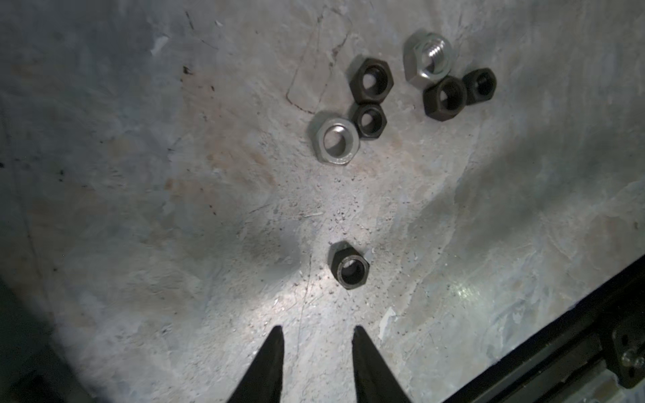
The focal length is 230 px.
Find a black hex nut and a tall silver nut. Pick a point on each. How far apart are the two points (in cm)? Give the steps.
Black hex nut: pixel (480, 80), depth: about 14.0 cm
Tall silver nut: pixel (428, 57), depth: about 13.1 cm
Gap across the image: about 3.7 cm
Depth gap = 14.0 - 13.1 = 0.9 cm
Distance = sqrt(gap across the image^2 + depth gap^2) = sqrt(3.7^2 + 0.9^2) = 3.8 cm
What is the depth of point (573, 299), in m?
0.184
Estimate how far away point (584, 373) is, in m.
0.196
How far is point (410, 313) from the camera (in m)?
0.160
